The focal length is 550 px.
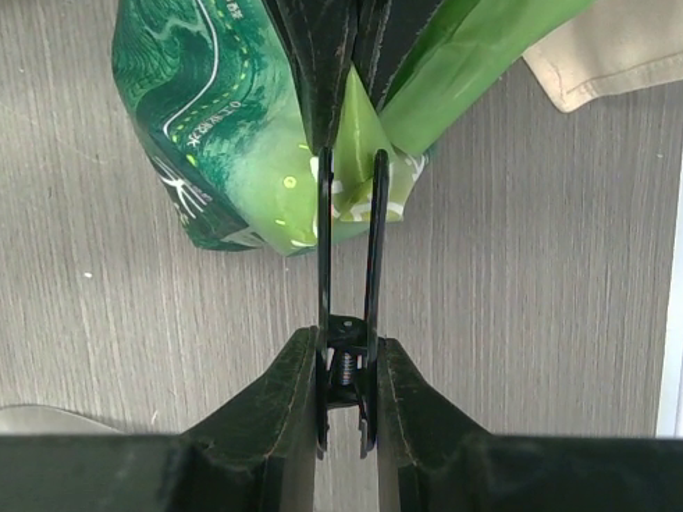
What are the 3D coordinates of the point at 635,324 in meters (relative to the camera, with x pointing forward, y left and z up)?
(0.408, -0.226, -0.053)

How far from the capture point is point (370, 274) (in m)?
0.137

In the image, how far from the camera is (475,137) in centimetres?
35.9

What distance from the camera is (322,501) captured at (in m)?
0.370

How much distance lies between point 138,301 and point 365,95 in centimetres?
23.4

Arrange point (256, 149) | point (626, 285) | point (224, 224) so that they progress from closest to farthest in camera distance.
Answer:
1. point (256, 149)
2. point (224, 224)
3. point (626, 285)

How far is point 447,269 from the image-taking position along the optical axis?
36.7 cm

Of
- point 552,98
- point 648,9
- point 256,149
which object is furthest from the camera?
point 552,98

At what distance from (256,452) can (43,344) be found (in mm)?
297

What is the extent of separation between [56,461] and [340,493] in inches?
14.67

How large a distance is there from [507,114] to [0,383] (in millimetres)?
352

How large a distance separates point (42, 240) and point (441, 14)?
0.252 metres

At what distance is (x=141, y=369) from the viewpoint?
0.331m

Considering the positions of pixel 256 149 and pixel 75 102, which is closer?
pixel 256 149

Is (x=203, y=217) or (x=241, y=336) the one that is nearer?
(x=203, y=217)

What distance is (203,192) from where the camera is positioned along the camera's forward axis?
0.220m

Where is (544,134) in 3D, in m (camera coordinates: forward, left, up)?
(0.369, -0.138, 0.082)

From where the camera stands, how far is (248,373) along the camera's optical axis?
346mm

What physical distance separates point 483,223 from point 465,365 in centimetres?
10.0

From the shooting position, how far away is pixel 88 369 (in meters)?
0.325

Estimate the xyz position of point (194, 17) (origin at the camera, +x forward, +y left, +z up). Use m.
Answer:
(0.213, 0.056, 0.091)

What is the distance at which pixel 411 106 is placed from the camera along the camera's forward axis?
0.179 m

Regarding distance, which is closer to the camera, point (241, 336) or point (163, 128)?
point (163, 128)
